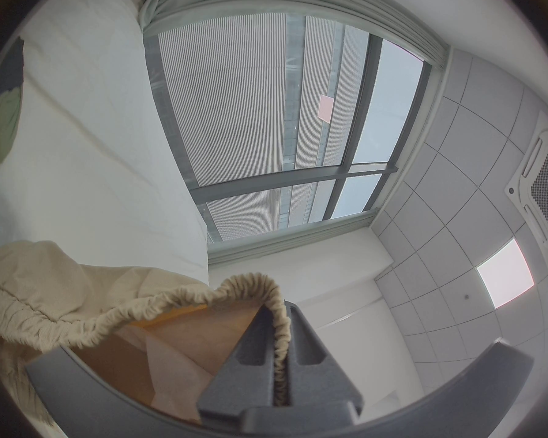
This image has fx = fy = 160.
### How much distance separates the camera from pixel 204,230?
1470mm.

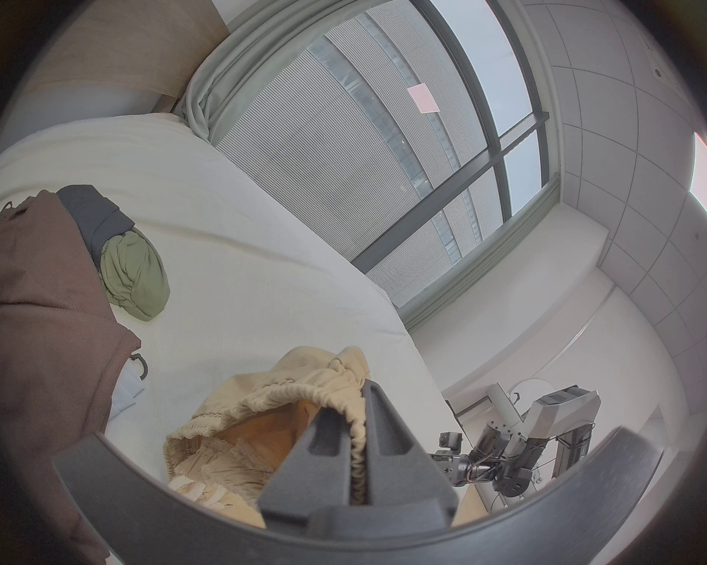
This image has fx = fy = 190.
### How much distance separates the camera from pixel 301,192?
1132mm.

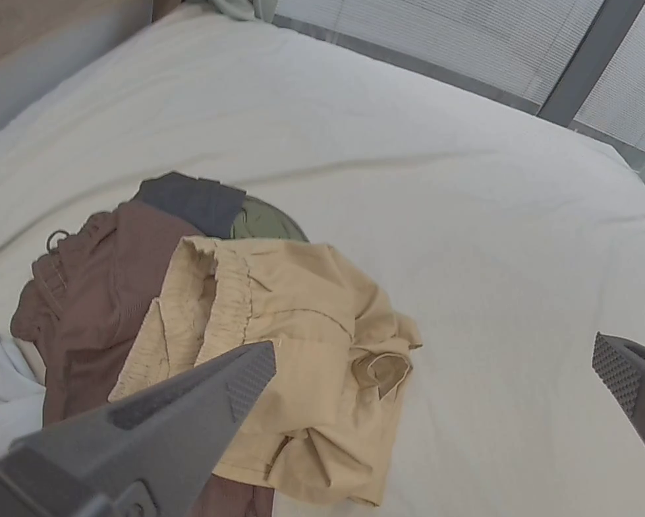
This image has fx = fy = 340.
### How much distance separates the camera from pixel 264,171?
567mm.

